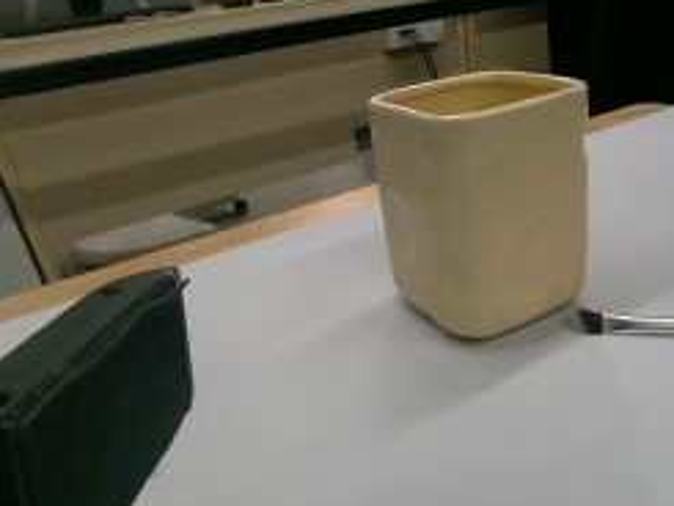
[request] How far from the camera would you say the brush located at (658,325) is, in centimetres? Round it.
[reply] 26 centimetres
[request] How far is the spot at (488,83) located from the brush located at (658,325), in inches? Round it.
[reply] 6 inches
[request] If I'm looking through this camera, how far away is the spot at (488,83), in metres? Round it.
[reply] 0.30 metres
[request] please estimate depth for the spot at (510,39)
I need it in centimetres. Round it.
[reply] 170 centimetres
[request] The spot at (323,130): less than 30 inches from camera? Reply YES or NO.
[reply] NO
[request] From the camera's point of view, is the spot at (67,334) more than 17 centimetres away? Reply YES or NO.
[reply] NO
